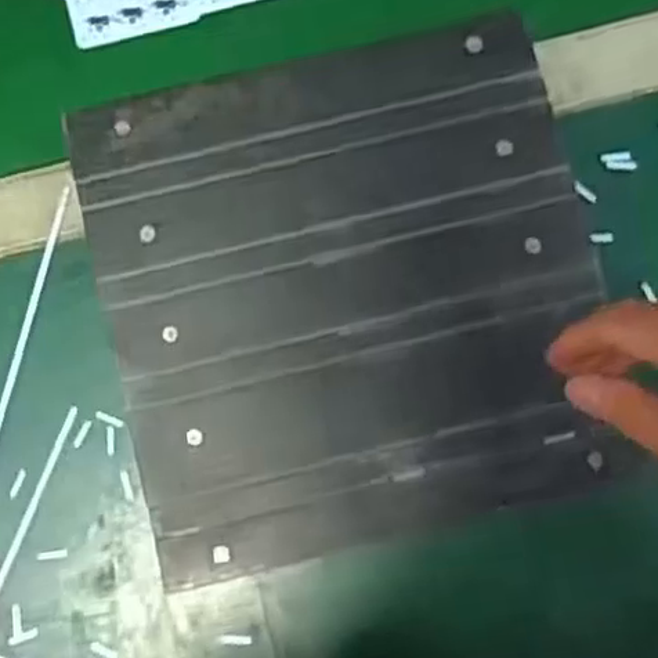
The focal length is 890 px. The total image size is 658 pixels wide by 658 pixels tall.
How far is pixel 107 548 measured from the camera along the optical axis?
0.444 meters

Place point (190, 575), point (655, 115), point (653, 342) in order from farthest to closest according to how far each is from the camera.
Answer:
point (655, 115), point (190, 575), point (653, 342)

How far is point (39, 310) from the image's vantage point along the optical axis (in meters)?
0.455

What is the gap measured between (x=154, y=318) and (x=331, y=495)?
0.124 meters

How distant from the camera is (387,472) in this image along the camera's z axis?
443 millimetres

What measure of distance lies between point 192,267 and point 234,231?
2.9 cm

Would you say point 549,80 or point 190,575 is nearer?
point 190,575

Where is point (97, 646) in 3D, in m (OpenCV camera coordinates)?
(-0.115, 0.157, 0.437)

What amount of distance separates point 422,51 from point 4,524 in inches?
12.85

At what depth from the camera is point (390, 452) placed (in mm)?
443

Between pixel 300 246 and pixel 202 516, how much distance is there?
0.468 feet

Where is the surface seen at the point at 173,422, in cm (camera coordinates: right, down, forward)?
(-7.7, 4.6, 43.8)

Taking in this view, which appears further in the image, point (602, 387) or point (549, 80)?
point (549, 80)

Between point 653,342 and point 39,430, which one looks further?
point 39,430

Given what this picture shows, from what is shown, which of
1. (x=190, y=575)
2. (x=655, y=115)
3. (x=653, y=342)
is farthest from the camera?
(x=655, y=115)

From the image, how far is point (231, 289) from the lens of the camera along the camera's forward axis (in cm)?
44.8

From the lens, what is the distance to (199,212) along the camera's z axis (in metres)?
0.454

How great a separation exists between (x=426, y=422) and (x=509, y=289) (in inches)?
3.10

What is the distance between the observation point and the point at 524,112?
470mm

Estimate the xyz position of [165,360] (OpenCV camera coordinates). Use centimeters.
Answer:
(-8.2, 1.6, 44.2)

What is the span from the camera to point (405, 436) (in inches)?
17.46

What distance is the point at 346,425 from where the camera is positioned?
17.51 inches

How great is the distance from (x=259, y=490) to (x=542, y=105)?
0.803 feet
